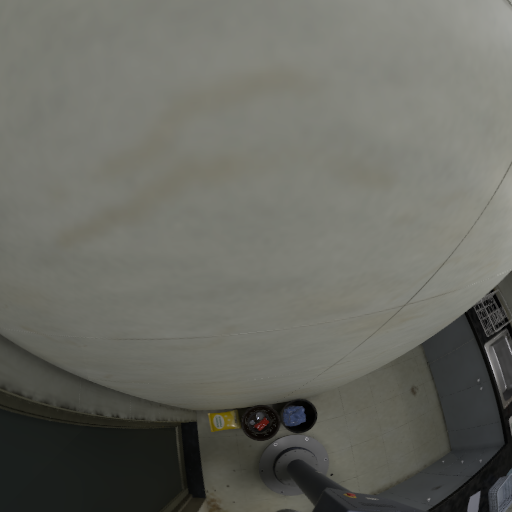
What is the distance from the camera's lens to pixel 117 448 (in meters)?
0.595

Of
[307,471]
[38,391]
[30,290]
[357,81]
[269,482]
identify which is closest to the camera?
[357,81]

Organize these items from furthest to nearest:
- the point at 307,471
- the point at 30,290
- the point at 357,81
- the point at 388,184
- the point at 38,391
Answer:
the point at 307,471, the point at 38,391, the point at 30,290, the point at 388,184, the point at 357,81

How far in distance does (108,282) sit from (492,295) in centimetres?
258.4

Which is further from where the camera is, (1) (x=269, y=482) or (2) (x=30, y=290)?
(1) (x=269, y=482)

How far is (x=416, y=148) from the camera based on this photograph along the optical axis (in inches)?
3.35

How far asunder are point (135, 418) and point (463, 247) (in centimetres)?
98.3

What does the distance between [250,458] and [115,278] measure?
6.301 ft

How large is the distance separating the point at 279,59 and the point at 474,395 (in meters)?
2.390

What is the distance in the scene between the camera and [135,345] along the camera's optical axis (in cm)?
22.8

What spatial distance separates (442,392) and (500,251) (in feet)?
7.570

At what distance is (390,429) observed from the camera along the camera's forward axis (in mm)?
1376

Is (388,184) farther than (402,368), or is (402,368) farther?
(402,368)

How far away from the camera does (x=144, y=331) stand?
0.198 metres

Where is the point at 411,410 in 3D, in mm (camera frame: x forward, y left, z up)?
(1458, -1419, -1410)

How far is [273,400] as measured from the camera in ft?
3.956

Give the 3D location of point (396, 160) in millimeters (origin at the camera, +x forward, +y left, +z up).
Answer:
(90, -67, 45)

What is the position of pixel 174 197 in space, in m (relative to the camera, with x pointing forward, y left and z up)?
(0.094, 0.035, 0.025)

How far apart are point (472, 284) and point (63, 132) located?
1.590 feet

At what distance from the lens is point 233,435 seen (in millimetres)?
1421

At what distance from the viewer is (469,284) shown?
0.844 feet

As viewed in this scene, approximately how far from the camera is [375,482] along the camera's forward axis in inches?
42.17

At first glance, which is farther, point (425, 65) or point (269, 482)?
point (269, 482)
